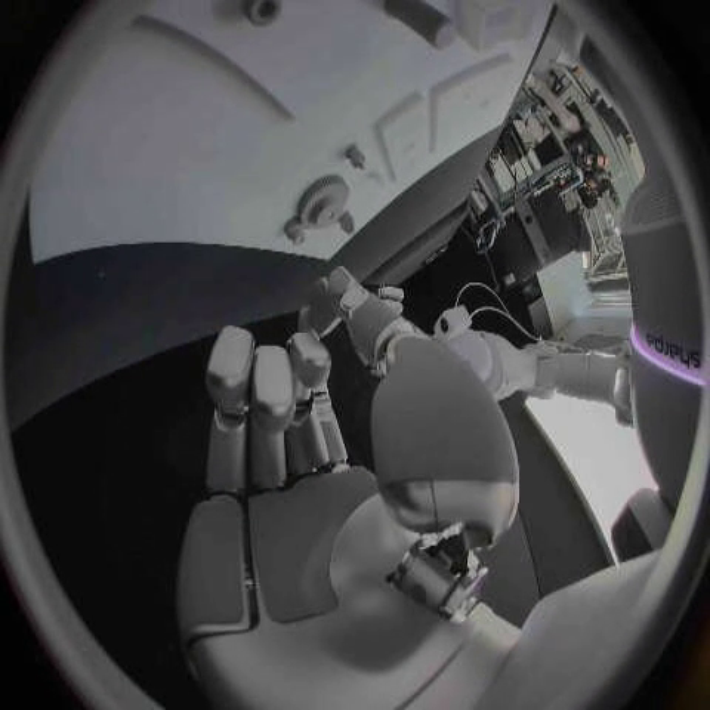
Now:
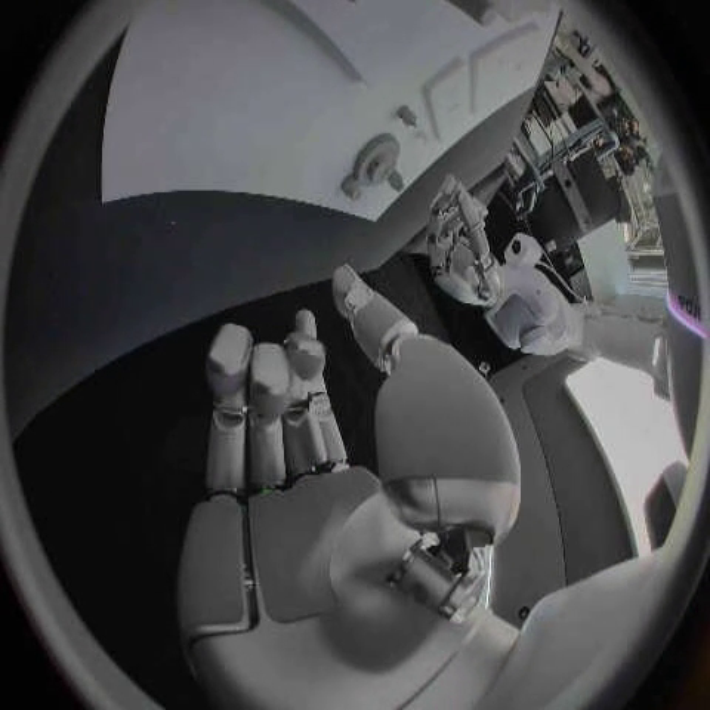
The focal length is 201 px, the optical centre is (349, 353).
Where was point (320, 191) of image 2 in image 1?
[258, 235]
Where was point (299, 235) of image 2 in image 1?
[243, 278]
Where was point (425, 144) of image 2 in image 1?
[378, 185]
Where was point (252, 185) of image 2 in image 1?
[182, 233]
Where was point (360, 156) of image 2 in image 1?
[303, 198]
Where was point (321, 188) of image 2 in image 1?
[260, 232]
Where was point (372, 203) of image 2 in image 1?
[322, 244]
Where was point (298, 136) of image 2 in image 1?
[229, 182]
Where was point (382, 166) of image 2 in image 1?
[328, 209]
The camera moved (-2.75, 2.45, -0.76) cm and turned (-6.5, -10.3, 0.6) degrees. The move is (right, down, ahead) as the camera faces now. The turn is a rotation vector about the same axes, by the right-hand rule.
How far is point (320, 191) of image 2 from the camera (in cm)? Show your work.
Same point in image 1: (258, 235)
Lens distortion: too large to triangulate
Estimated depth ~ 19.2 cm
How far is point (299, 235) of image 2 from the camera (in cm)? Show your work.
Same point in image 1: (243, 278)
Lens distortion: too large to triangulate
Estimated depth ~ 25.5 cm
